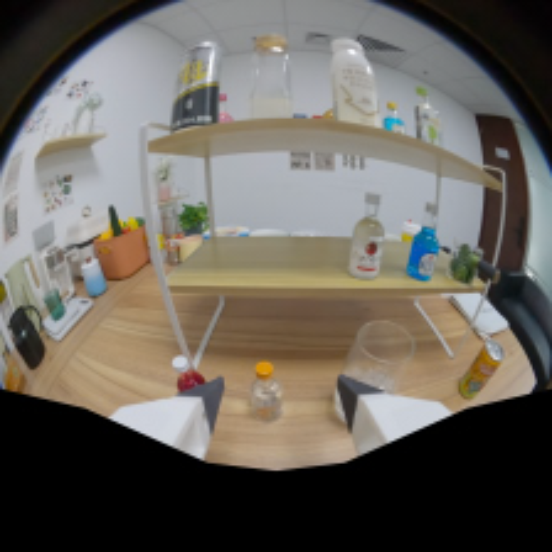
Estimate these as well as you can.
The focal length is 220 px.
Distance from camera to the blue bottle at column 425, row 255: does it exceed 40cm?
no
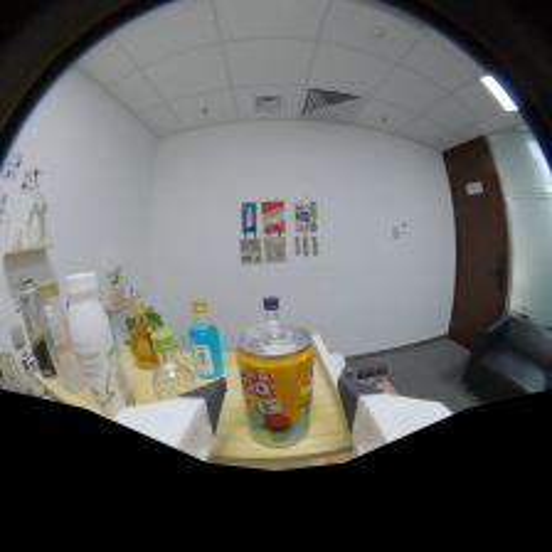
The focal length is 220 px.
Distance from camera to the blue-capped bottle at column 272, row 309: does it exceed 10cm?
yes
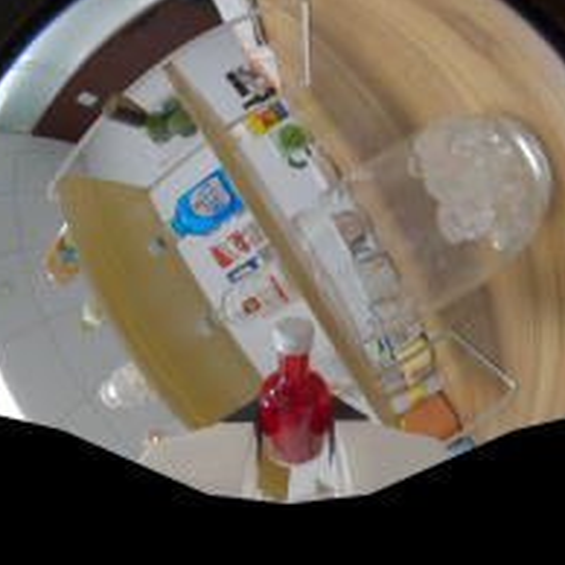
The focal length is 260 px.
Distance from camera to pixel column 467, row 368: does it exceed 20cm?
yes
